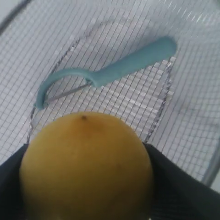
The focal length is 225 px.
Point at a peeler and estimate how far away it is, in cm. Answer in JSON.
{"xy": [117, 70], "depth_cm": 23.4}
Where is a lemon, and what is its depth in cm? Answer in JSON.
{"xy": [86, 165], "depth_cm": 8.0}
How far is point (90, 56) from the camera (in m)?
0.267
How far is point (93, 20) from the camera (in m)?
0.277
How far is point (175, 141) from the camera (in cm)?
24.5
